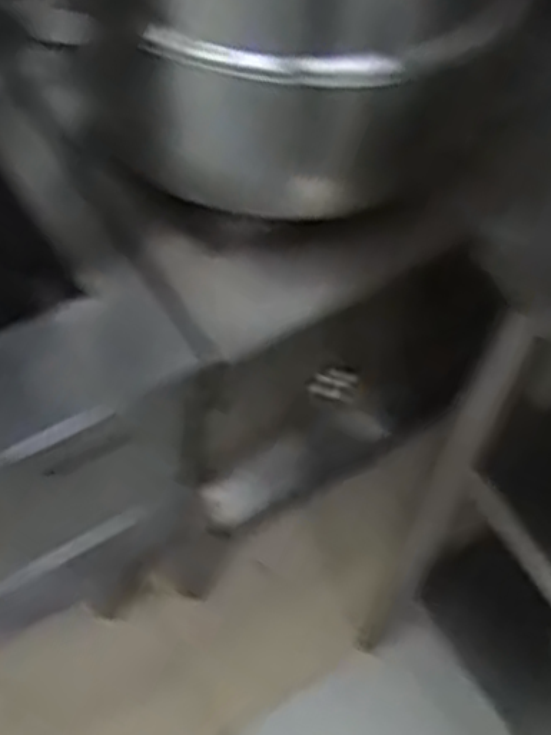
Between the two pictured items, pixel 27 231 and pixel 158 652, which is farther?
pixel 158 652

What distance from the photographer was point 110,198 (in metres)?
0.871

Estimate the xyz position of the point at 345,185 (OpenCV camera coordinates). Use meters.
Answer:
(0.057, -0.147, 0.808)

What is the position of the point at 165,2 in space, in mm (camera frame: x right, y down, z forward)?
(-78, -256, 689)

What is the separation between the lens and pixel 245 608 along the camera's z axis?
1.441m

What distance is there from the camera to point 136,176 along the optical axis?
0.864 m

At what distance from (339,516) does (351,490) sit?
0.040 m

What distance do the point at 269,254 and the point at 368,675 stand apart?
716mm

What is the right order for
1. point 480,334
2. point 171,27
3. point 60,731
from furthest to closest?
point 60,731 → point 480,334 → point 171,27

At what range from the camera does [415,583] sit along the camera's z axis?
1301mm

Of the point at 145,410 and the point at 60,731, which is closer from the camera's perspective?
the point at 145,410

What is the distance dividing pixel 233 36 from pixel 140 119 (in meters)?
0.142

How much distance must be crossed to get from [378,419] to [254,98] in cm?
48.3

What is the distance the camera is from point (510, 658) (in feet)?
3.962

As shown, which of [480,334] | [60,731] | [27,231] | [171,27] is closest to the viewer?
[171,27]

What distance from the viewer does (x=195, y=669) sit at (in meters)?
1.430

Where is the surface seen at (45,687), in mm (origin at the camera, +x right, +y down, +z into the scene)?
(-305, 418, 1409)

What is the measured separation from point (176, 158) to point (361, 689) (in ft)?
2.741

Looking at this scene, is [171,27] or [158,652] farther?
[158,652]

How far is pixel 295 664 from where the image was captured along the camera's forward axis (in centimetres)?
142.4

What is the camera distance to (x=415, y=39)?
71.7cm

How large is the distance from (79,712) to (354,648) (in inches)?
14.66

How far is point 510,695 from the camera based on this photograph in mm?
1217
